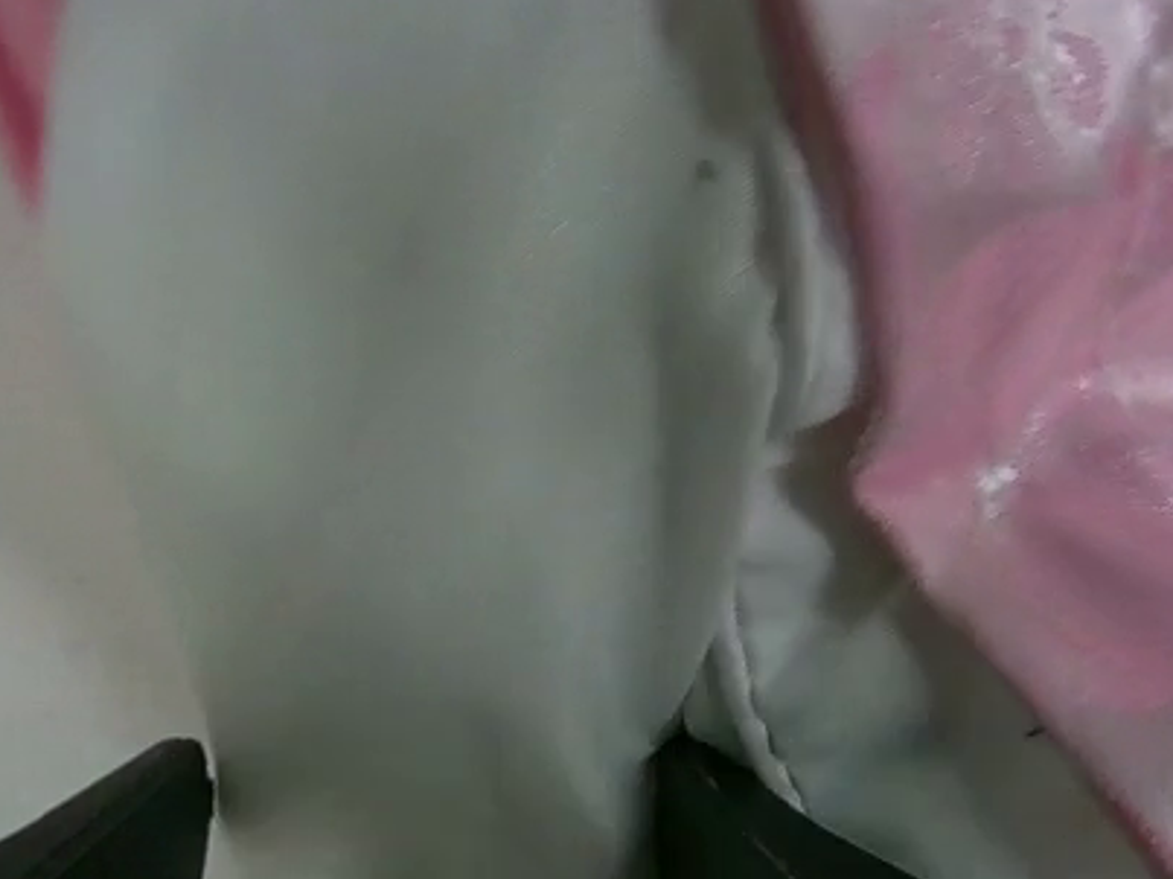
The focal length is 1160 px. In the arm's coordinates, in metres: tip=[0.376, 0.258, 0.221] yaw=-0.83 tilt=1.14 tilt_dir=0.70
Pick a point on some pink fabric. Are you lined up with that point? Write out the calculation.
Pink fabric: at (1133, 245)
Going straight down, the gripper lands at: (428, 759)
Offset right in the image: about 0.064 m
Offset up in the image: about 0.040 m
Image right, in the arm's axes = (cos(yaw), sin(yaw)) = (cos(-0.83), sin(-0.83)) = (0.675, -0.738)
Image up, in the arm's axes = (-sin(yaw), cos(yaw)) = (0.738, 0.675)
Move = offset right * image right + offset up * image up = 0.064 * (0.675, -0.738) + 0.040 * (0.738, 0.675) = (0.073, -0.020) m
New position = tip + move = (0.376, 0.258) + (0.073, -0.020) = (0.449, 0.238) m
Length of the move = sqrt(0.073^2 + (-0.020)^2) = 0.076 m
Lined up (within 0.02 m)? 0.076 >= 0.02, so no
